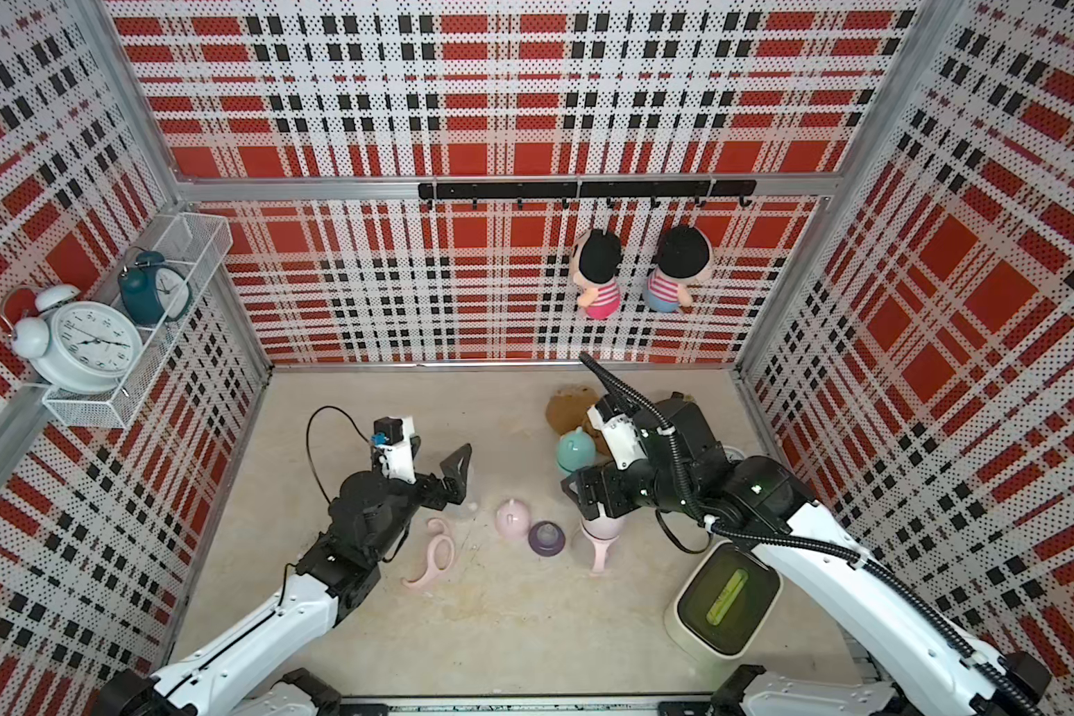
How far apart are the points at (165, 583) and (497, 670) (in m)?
0.607
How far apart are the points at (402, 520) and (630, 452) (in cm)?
30.6
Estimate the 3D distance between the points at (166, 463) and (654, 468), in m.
0.833
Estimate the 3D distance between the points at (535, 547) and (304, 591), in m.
0.479
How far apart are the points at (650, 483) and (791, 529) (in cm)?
16.1
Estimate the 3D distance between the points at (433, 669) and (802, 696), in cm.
51.0
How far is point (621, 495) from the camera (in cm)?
62.7
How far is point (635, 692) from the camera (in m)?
0.792
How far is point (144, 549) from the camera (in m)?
0.847
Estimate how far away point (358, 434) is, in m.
0.651
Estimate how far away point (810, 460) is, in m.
1.047
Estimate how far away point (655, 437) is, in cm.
53.1
